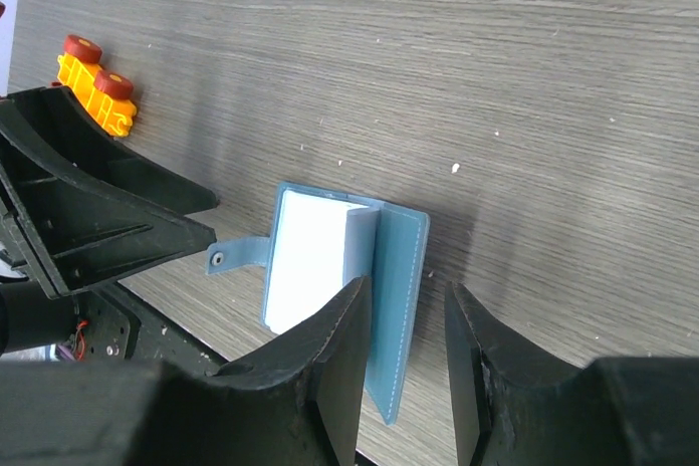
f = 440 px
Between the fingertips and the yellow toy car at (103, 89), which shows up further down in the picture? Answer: The fingertips are further down in the picture.
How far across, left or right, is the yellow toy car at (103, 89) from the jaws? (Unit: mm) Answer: Around 256 millimetres to the left.
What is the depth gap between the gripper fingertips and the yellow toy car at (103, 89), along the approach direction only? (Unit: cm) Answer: The yellow toy car at (103, 89): 24.5 centimetres.
